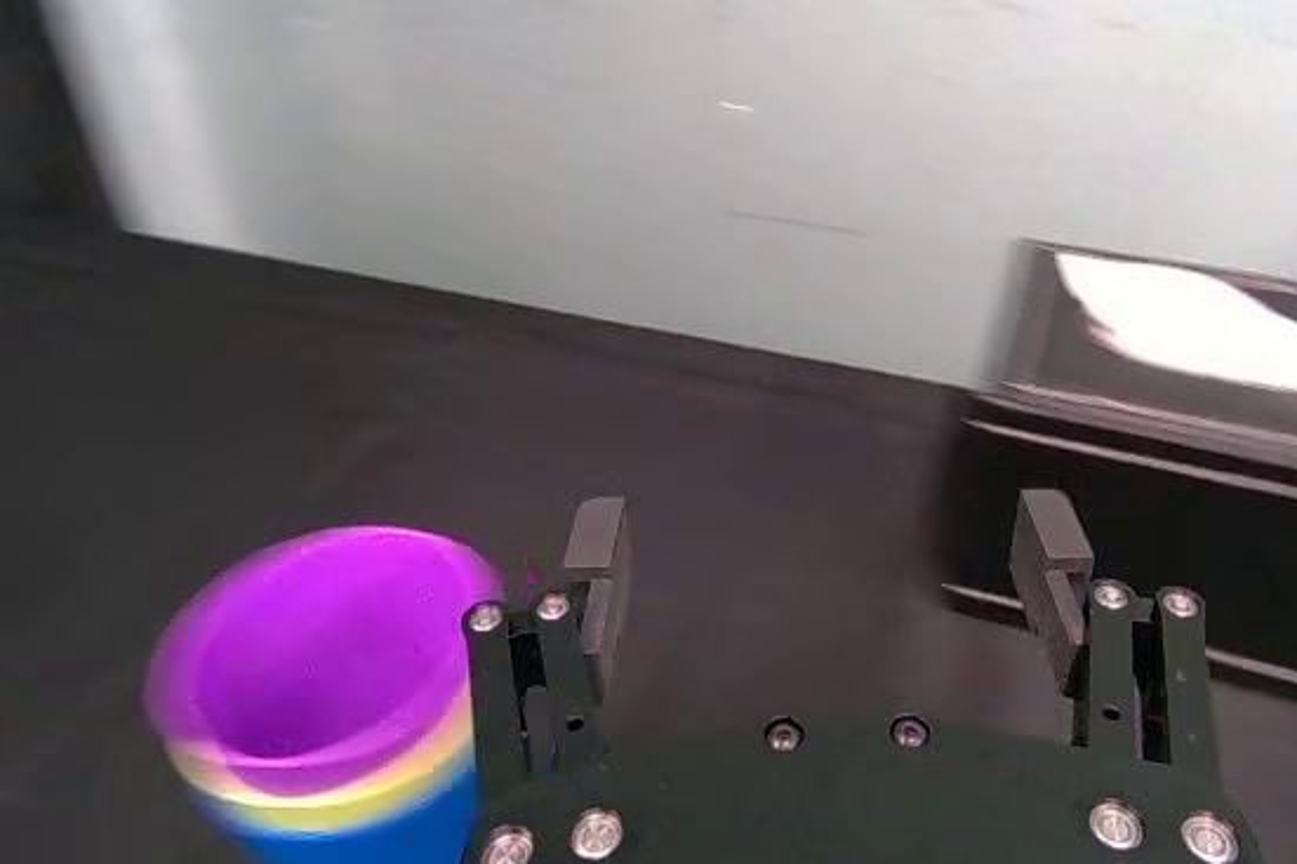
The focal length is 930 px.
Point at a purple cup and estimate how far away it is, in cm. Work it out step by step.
Pixel: (311, 667)
Opposite edges: (270, 794), (357, 528)
Size in pixels = √((357 − 270)² + (794 − 528)²) = 280 px
Physical size ≈ 6.2 cm
Distance = focal length × physical size ÷ size in pixels = 930 × 6.2 ÷ 280 = 20.6 cm
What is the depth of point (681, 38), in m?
0.696
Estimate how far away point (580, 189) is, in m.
0.792
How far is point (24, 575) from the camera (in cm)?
34.7
